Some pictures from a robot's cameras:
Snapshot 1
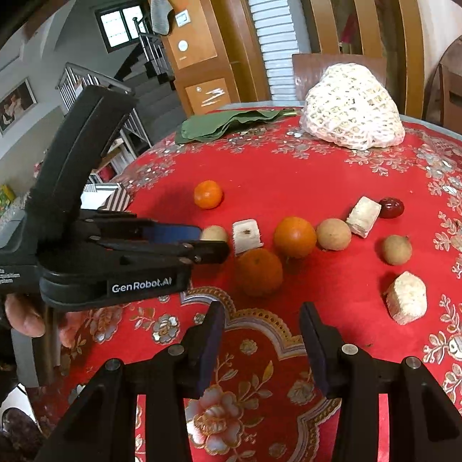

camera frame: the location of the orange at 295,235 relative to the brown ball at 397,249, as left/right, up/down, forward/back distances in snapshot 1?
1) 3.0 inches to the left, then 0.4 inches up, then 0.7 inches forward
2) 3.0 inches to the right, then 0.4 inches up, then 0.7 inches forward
1) 3.0 inches to the left, then 0.4 inches up, then 0.7 inches forward
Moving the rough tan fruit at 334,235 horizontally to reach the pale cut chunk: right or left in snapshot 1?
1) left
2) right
2) right
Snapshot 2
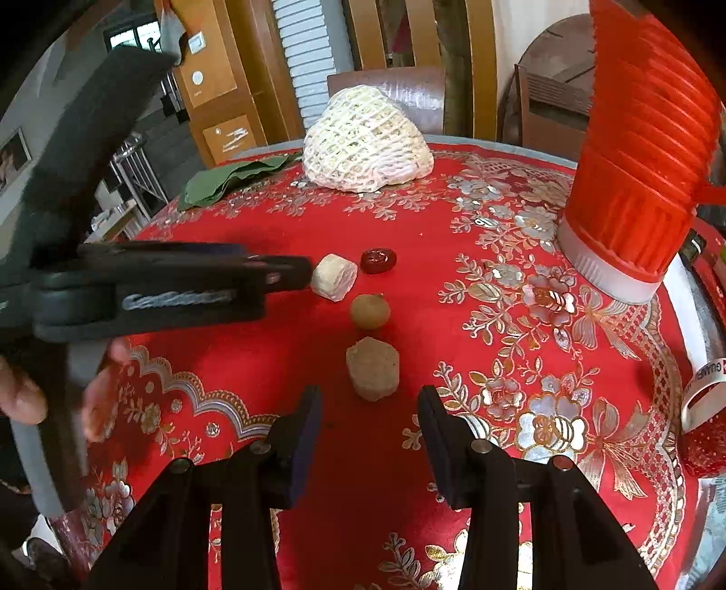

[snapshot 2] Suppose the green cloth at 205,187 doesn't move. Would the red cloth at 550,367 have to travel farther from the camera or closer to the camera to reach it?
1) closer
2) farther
2) farther
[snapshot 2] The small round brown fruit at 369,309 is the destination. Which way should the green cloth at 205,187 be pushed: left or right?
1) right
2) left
1) right
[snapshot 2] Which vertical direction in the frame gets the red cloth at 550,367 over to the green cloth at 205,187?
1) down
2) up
2) up
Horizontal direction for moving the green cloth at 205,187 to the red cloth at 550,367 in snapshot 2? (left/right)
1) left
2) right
2) right
